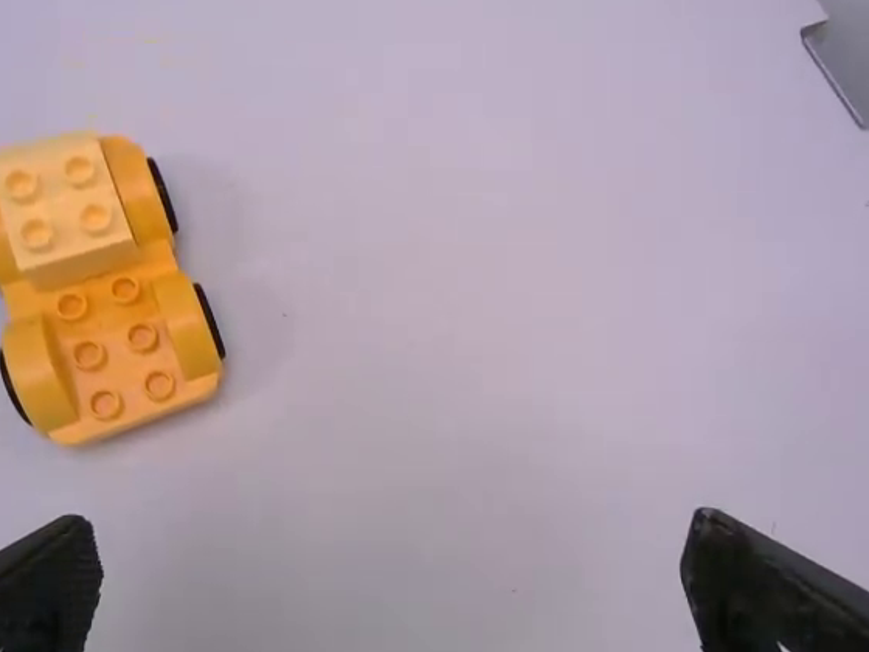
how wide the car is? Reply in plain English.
To fit around the car, the fingers should spread 5.0 centimetres.

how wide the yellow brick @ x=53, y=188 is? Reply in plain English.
To fit around the yellow brick @ x=53, y=188, the fingers should spread 3.1 centimetres.

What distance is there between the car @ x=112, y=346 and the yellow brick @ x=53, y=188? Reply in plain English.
As the crow flies, the car @ x=112, y=346 to the yellow brick @ x=53, y=188 is 4.9 centimetres.

